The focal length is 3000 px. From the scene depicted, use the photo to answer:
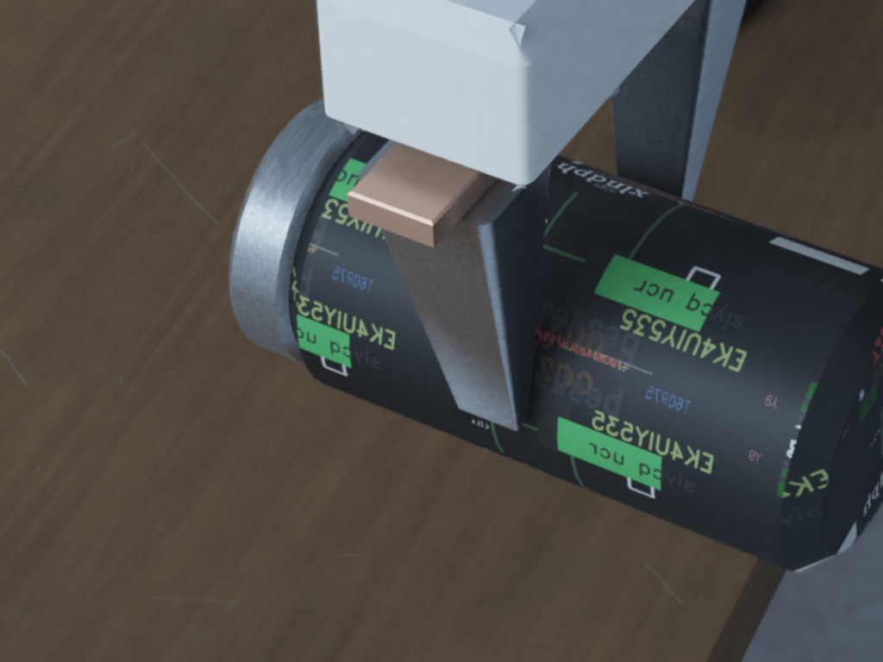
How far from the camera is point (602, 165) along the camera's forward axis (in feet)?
3.112

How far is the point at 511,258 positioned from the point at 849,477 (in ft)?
0.287

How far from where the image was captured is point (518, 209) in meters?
0.538

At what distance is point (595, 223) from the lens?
23.34 inches

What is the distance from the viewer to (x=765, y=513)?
57.4cm

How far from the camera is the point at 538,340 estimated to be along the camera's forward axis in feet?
1.928

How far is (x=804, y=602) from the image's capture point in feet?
5.622

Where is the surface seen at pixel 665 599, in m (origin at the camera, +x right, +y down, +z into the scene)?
(0.061, 0.074, 0.823)

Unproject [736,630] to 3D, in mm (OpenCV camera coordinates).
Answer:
(81, 82, 824)

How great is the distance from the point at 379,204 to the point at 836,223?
1.392 feet

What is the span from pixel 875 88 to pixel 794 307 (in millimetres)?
412

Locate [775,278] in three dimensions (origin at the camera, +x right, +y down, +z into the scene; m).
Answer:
(0.064, -0.010, 0.579)

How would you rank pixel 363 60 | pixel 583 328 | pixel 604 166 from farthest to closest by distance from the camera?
1. pixel 604 166
2. pixel 583 328
3. pixel 363 60

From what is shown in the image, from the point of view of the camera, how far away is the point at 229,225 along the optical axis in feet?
3.062

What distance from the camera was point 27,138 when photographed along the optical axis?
964mm

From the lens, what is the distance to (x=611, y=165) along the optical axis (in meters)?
0.949

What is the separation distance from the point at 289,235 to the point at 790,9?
16.66 inches

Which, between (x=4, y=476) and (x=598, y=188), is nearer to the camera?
(x=598, y=188)

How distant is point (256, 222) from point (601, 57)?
0.375 ft

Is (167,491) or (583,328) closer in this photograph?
(583,328)

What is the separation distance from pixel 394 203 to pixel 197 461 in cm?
35.0

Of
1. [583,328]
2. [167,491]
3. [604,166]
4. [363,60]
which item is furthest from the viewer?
[604,166]
